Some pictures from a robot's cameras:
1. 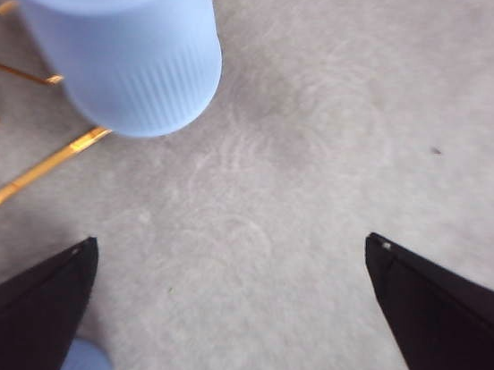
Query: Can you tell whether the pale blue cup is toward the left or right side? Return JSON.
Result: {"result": "left"}
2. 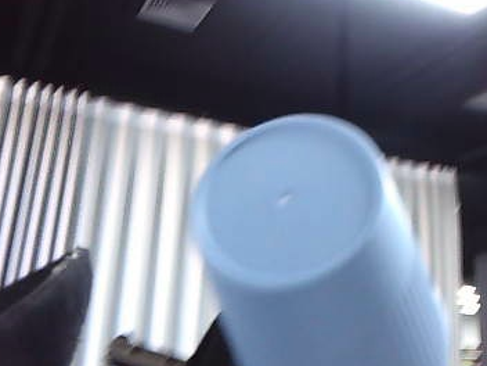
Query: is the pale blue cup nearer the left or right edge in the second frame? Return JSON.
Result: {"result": "right"}
